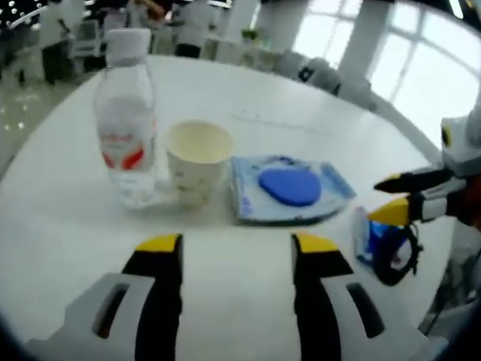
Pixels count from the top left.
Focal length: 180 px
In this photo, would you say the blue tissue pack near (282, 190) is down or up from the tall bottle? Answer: down
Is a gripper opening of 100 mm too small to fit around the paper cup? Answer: no
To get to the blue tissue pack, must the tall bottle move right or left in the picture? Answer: right
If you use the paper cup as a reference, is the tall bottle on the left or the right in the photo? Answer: left
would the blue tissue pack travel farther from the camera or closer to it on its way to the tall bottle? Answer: closer
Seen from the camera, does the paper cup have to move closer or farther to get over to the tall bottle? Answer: closer
